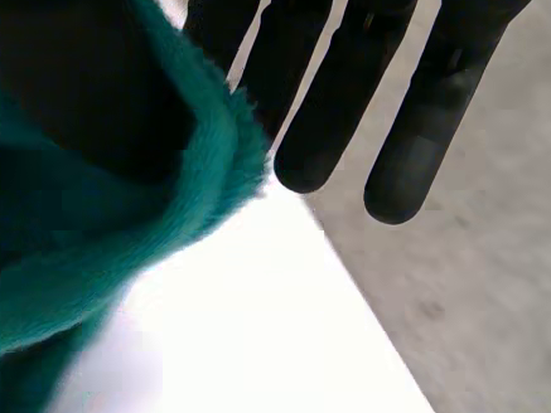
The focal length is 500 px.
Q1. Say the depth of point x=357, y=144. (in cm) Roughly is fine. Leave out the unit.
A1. 74

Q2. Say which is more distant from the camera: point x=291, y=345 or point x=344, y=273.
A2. point x=344, y=273

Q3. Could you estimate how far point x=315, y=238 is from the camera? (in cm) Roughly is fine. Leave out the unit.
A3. 70

